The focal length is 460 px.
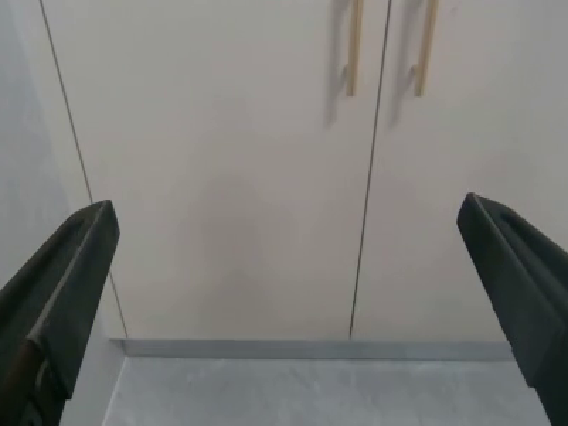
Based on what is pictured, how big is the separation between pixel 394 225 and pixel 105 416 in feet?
1.932

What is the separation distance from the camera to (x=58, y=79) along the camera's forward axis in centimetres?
55.4

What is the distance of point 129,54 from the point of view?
1.774 feet

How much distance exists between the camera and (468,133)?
0.609m

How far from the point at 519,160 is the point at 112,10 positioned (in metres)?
0.543

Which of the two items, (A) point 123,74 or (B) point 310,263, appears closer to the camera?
(A) point 123,74

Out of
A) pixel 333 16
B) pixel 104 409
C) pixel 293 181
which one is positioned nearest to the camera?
pixel 333 16

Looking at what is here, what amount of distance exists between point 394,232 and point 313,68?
271 mm

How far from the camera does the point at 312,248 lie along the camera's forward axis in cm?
69.8

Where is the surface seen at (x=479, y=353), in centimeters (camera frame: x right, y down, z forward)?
(37.5, 27.1, 89.2)

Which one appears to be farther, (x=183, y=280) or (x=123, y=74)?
(x=183, y=280)

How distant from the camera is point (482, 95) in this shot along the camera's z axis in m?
0.582

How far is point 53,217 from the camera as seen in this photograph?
1.983 ft

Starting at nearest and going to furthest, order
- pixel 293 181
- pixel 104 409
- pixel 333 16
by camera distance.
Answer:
1. pixel 333 16
2. pixel 293 181
3. pixel 104 409

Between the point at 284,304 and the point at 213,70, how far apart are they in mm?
392

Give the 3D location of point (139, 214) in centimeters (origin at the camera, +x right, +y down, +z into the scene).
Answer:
(-20.9, 0.2, 65.4)

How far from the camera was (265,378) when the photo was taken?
2.810ft

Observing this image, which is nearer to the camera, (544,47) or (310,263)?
(544,47)

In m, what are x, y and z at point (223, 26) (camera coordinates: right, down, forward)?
(-0.070, -0.212, 0.529)

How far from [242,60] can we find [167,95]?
103 millimetres

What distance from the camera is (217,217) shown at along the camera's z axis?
2.173ft

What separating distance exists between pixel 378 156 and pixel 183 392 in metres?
0.550

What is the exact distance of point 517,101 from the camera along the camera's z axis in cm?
58.8
